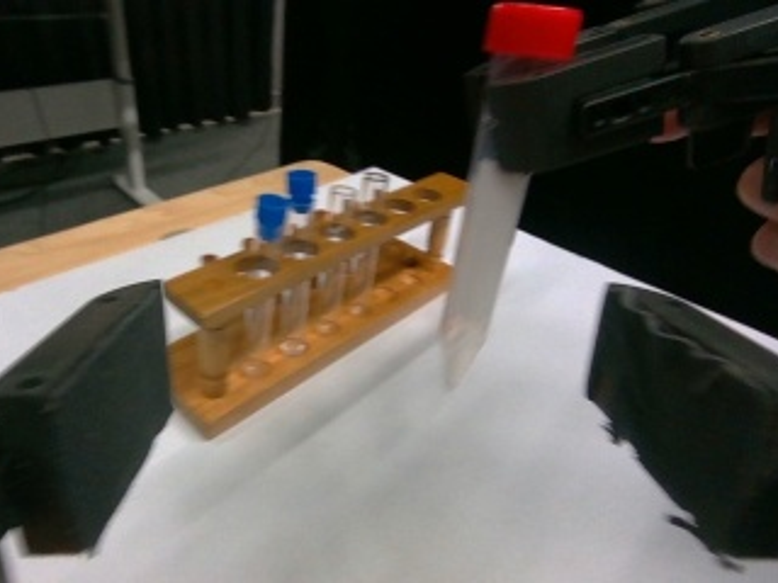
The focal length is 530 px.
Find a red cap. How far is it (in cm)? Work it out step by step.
Location: (533, 30)
Opposite edges: (488, 26), (578, 36)
Apparent size = √((578 - 488)² + (36 - 26)²) = 91 px
Real size ≈ 2.0 cm
Depth = focal length × real size / apparent size = 530 × 2.0 / 91 = 11.6 cm
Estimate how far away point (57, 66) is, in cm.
177.6
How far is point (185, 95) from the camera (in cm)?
229.0
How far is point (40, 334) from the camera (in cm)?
34.1
